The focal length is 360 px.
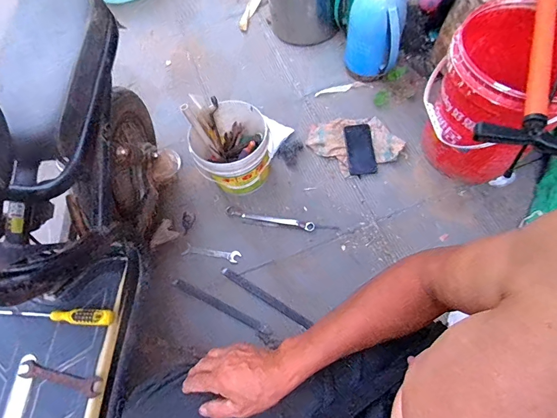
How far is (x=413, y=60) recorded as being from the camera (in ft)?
4.004

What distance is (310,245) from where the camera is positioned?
37.11 inches

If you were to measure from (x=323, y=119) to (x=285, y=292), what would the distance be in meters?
0.556

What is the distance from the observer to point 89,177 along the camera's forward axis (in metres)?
0.610

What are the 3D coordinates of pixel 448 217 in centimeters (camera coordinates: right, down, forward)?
(44.8, 2.3, 94.8)

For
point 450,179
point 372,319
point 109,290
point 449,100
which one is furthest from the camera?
point 450,179

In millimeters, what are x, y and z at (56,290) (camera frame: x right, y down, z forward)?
(-410, 149, 662)

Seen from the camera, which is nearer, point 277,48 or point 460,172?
point 460,172

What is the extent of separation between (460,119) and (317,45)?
25.42 inches

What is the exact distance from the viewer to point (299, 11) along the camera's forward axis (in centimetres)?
121.1

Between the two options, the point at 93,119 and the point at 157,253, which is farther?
the point at 157,253

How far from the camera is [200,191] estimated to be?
41.02 inches

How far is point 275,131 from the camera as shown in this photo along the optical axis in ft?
3.664

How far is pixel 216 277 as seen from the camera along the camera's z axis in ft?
3.076

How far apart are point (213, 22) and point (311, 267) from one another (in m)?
1.061

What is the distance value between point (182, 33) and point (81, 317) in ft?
3.792

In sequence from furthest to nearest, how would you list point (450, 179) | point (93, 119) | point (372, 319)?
point (450, 179) > point (93, 119) > point (372, 319)

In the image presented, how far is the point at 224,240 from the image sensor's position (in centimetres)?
98.3

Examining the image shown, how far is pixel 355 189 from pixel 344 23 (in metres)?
0.611

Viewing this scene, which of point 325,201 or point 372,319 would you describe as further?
point 325,201

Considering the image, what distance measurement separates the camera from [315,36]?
1.266 metres

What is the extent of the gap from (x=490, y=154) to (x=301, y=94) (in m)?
0.583

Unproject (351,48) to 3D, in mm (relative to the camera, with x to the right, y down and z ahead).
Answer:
(225, -495, 1106)
